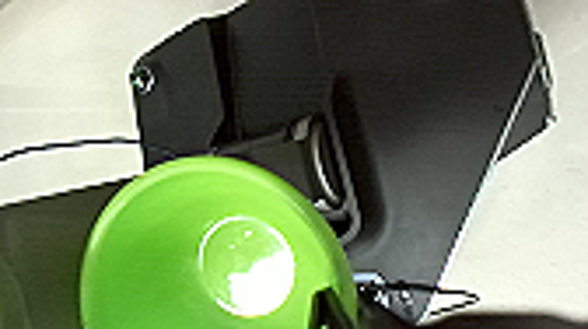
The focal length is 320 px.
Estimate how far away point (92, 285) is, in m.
0.15
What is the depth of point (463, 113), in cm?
36.0
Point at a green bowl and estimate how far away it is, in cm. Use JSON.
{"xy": [215, 253], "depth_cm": 18.1}
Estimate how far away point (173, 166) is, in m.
0.15
